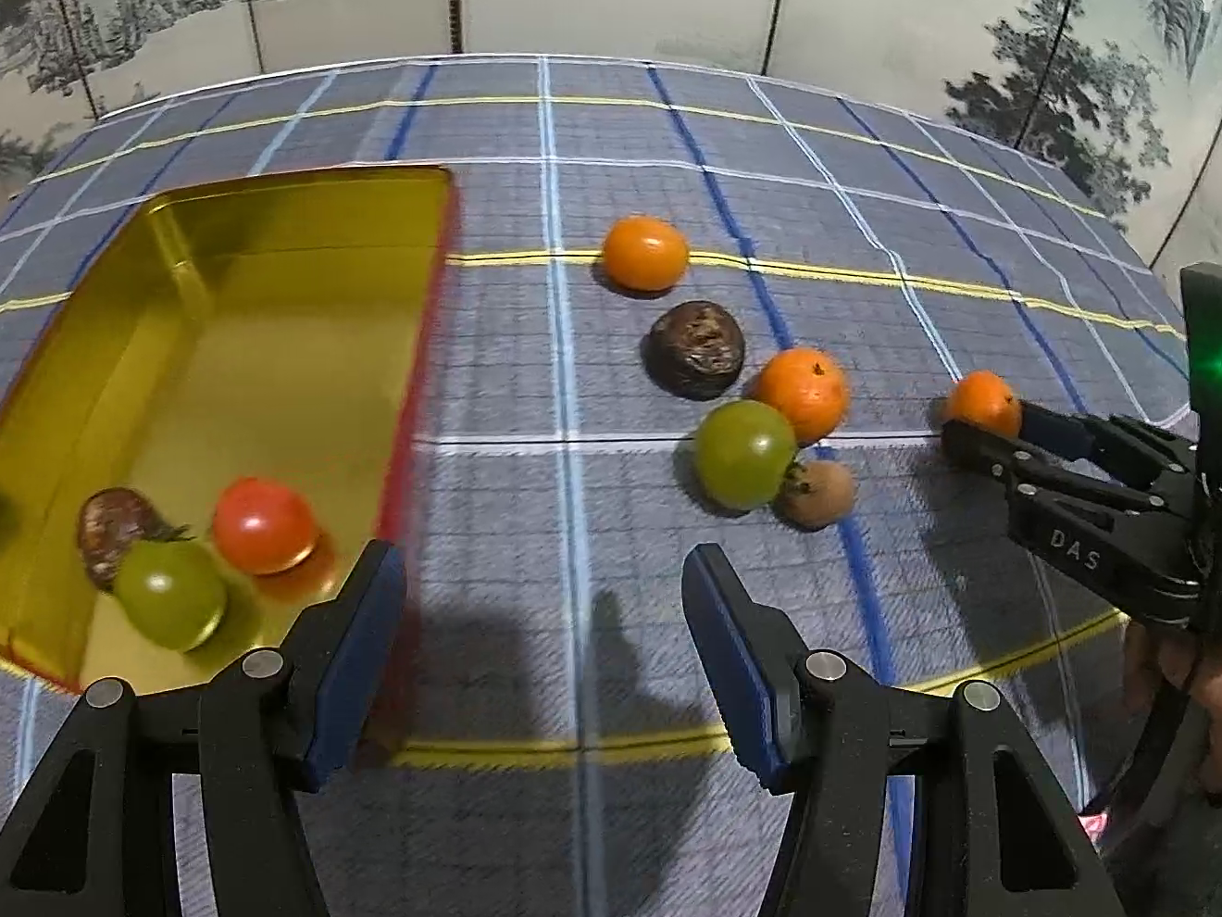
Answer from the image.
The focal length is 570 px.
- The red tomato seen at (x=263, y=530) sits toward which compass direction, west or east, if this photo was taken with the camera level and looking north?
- west
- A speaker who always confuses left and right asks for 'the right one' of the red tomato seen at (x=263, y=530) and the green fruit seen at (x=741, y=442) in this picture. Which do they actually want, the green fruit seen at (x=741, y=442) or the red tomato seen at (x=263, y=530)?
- the red tomato
